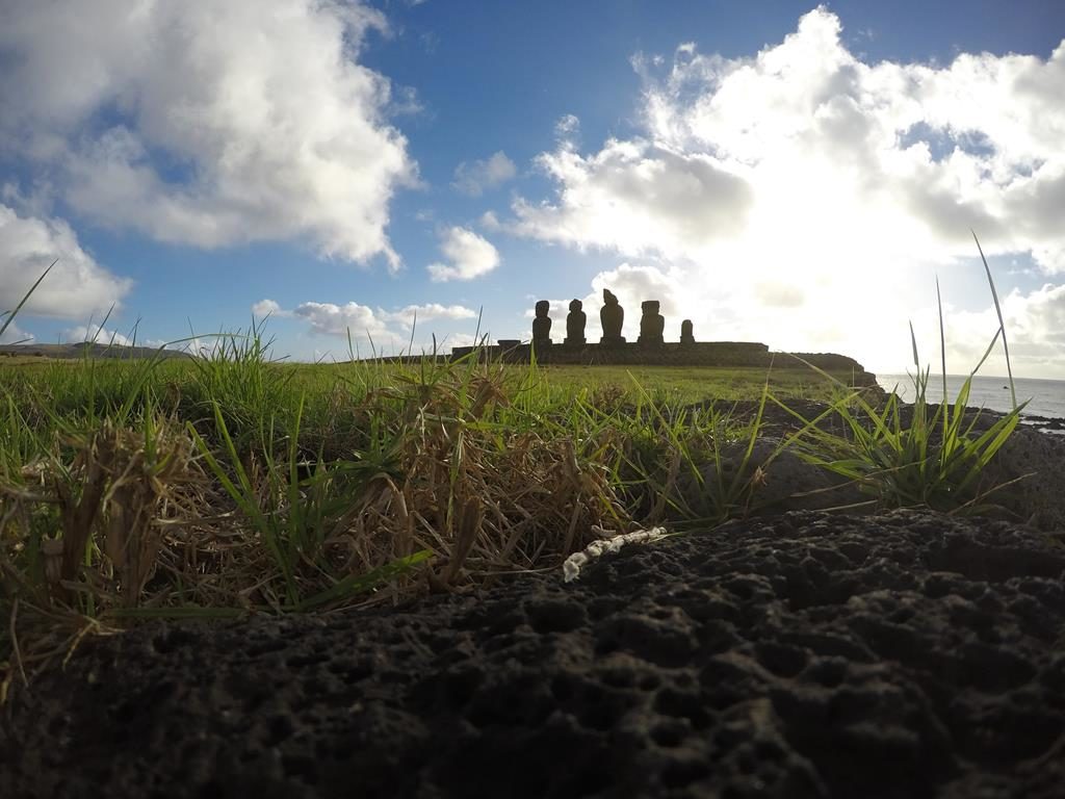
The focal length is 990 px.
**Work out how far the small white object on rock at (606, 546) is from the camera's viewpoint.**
In this image, the depth of the small white object on rock at (606, 546) is roughly 0.46 m.

